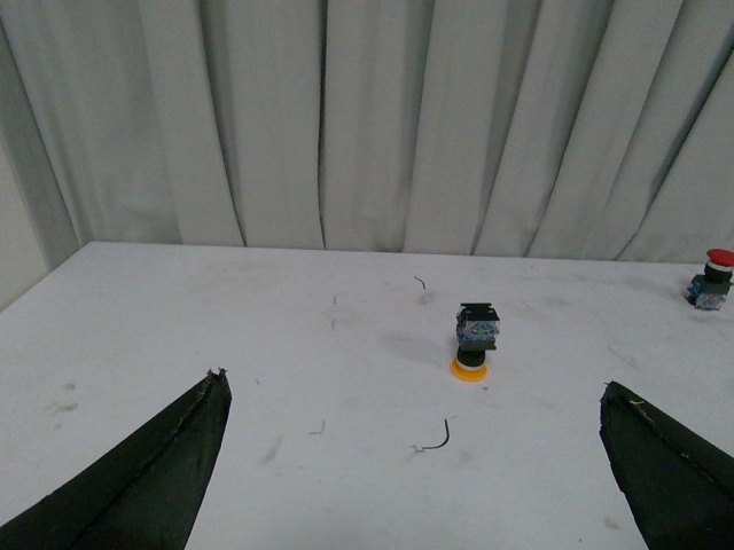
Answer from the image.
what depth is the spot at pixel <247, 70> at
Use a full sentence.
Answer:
Relative to the camera, the spot at pixel <247, 70> sits at a depth of 54.4 cm.
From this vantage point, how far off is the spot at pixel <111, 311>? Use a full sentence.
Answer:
The camera is separated from the spot at pixel <111, 311> by 55.9 cm.
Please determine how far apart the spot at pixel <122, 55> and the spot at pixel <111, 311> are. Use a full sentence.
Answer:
Measured in 3D, the distance from the spot at pixel <122, 55> to the spot at pixel <111, 311> is 31.0 cm.
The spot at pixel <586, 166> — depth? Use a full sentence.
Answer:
The camera sees the spot at pixel <586, 166> at a depth of 60.1 cm.
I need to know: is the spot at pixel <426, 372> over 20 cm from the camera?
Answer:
yep
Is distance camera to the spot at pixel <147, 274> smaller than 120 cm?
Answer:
yep
